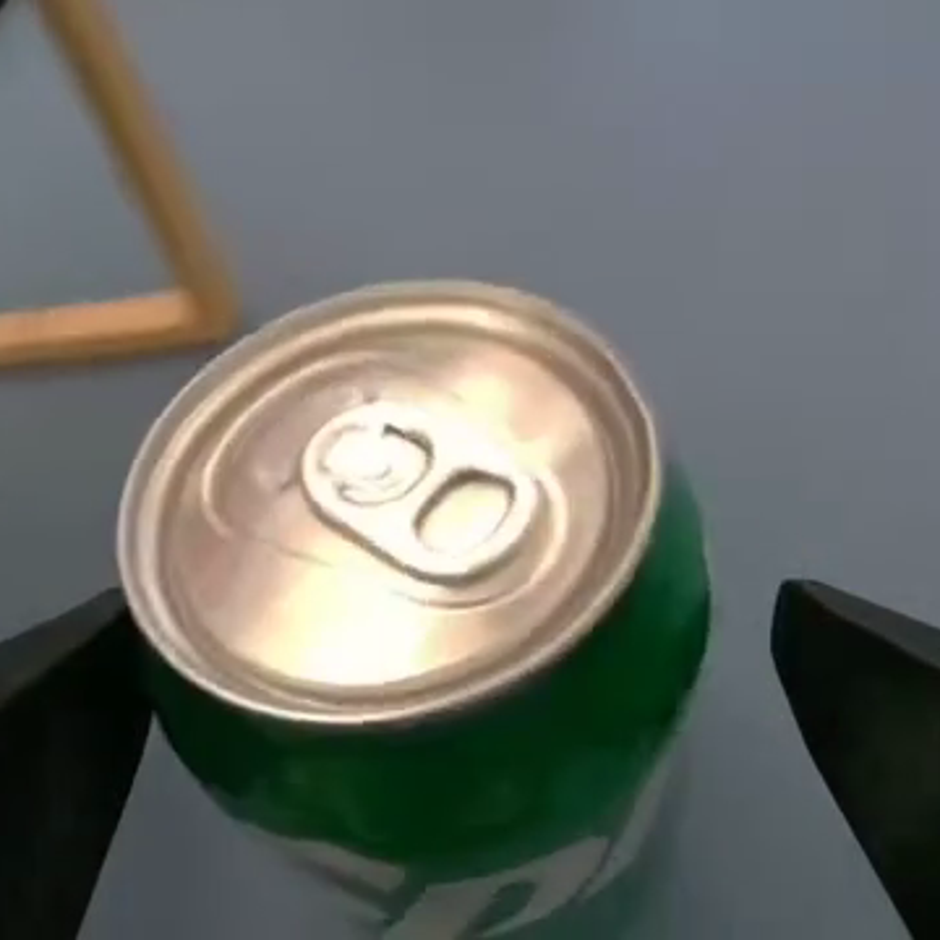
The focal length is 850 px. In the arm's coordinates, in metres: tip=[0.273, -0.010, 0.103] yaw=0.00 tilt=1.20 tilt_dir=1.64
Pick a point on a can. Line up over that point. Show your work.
Can: pixel (424, 614)
Where the gripper would land: (470, 625)
Offset right in the picture ~ -0.003 m
Offset up in the picture ~ -0.019 m
Picture right, in the arm's axes = (cos(yaw), sin(yaw)) = (cos(0.00), sin(0.00)) = (1.000, 0.000)
Picture up, in the arm's axes = (-sin(yaw), cos(yaw)) = (0.000, 1.000)
Move = offset right * picture right + offset up * picture up = -0.003 * (1.000, 0.000) + (-0.019) * (0.000, 1.000) = (-0.003, -0.019) m
Target = tip + move = (0.273, -0.010) + (-0.003, -0.019) = (0.270, -0.029) m
Distance to move = sqrt((-0.003)**2 + (-0.019)**2) = 0.019 m
Lined up already (within 0.02 m)? 0.019 < 0.02, so yes
